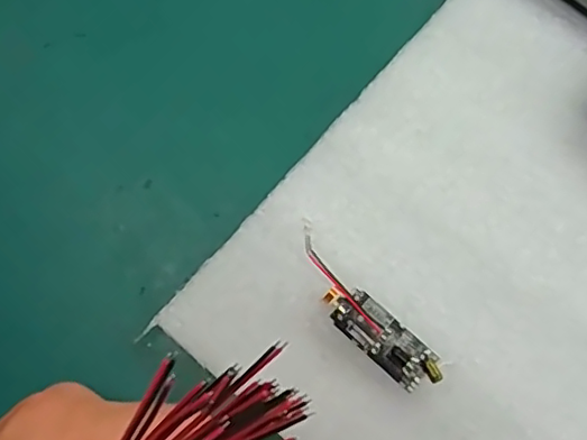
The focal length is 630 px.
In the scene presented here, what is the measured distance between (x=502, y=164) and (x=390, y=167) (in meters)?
0.042

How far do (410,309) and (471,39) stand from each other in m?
0.110

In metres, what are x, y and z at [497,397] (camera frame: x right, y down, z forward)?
(0.068, 0.059, 0.207)

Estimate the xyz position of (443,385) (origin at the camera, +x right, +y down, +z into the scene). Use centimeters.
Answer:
(5.0, 5.6, 20.9)

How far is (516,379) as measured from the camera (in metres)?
0.209

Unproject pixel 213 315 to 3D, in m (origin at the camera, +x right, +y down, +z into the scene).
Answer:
(-0.027, 0.033, 0.219)

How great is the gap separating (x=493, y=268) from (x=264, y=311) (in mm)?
82

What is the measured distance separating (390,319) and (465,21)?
4.85 inches

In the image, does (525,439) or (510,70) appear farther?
(510,70)

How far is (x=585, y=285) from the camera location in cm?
21.5

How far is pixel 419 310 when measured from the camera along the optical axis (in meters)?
0.216

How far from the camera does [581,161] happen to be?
0.228 metres

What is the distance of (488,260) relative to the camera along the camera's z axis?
22.0 cm

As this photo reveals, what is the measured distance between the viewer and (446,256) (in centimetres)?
22.1

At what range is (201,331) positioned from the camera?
21.8cm

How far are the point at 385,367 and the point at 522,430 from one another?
4.9 cm

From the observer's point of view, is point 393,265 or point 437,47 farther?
point 437,47

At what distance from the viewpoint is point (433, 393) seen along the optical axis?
0.208 meters

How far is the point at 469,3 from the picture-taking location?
9.81 inches

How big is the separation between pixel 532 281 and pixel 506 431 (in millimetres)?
52
